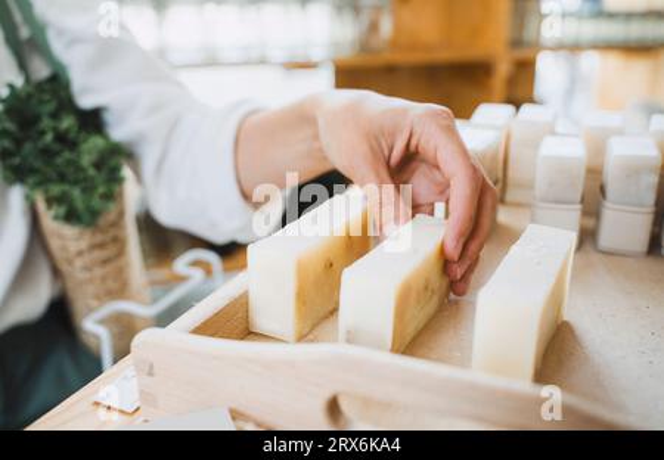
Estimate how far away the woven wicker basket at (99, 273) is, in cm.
102.6
